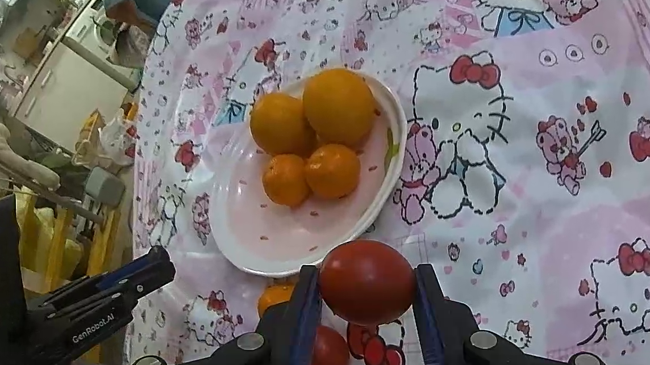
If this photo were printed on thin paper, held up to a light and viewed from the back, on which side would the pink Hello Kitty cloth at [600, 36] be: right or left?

Left.

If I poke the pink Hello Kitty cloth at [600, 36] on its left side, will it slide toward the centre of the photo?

No.

